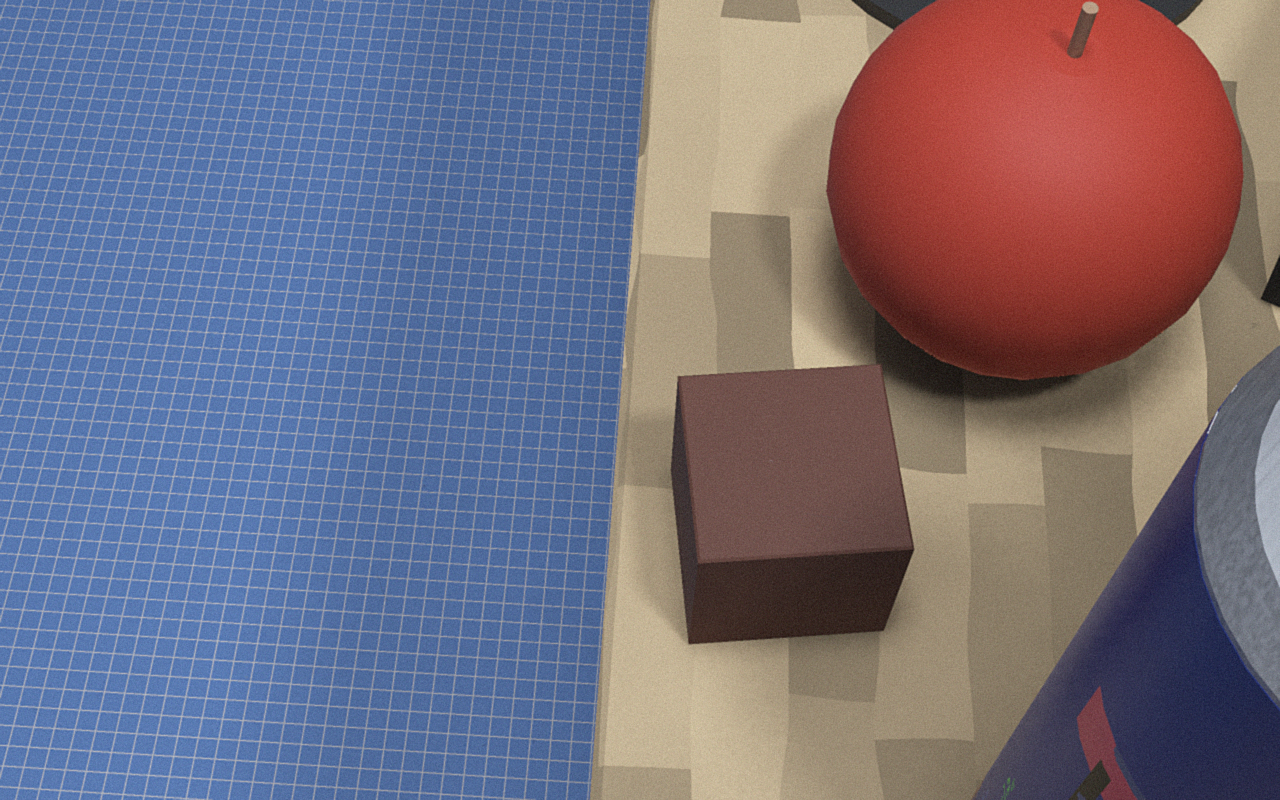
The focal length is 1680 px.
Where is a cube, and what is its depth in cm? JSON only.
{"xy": [787, 503], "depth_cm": 26.2}
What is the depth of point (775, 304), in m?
0.32
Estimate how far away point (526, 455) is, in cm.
126.0
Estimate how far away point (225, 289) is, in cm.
133.0
